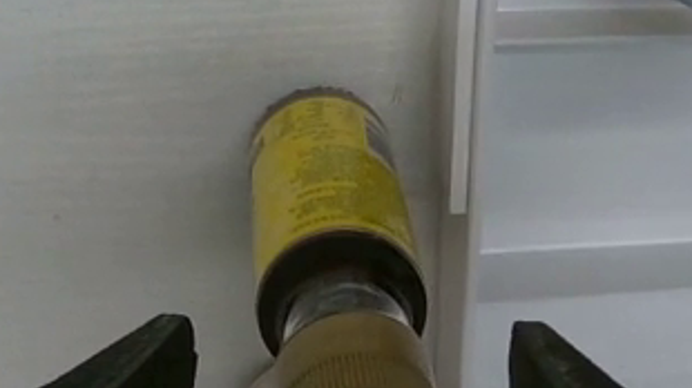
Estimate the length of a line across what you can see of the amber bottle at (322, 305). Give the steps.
Real size: about 3.5 cm
Edges: (256, 315), (424, 292)
Apparent size = sqrt((424 - 256)^2 + (315 - 292)^2) = 170 px
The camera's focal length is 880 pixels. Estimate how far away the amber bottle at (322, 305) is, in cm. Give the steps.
Distance from the camera = focal length * real size / apparent size = 880 * 3.5 / 170 = 18.1 cm
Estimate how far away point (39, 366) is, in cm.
30.0
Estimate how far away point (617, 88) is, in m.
0.273
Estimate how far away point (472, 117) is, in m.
0.236
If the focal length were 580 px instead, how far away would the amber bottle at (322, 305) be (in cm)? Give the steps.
Distance from the camera = focal length * real size / apparent size = 580 * 3.5 / 170 = 11.9 cm
